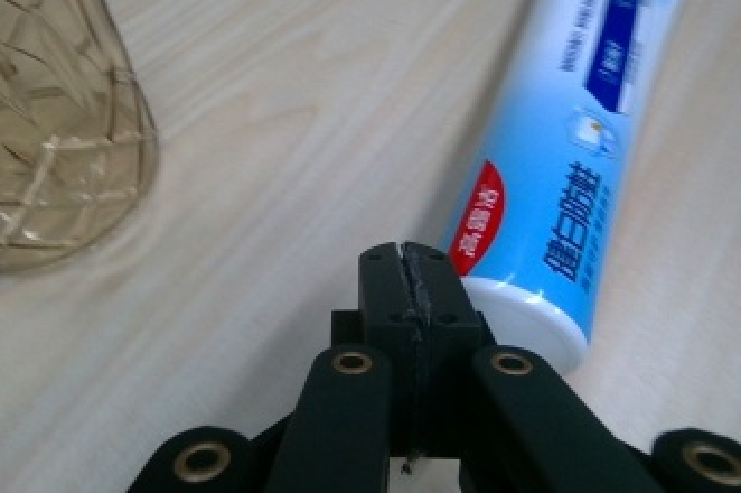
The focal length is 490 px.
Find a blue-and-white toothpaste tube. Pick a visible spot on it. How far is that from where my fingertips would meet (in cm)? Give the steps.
Where the fingertips would meet: at (399, 283), depth ≈ 11.4 cm
Blue-and-white toothpaste tube: at (527, 234), depth ≈ 11.5 cm
Forward = object depth - fingertip depth = 11.5 - 11.4 = 0.1 cm
Right of the fingertips ≈ 3.0 cm
Down from the fingertips ≈ -1.2 cm
Total distance = sqrt(forward^2 + right^2 + down^2) = sqrt(0.1^2 + 3.0^2 + (-1.2)^2) = 3.2 cm
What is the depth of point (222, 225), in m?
0.141
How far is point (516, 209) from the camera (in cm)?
11.9
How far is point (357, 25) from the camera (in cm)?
18.2
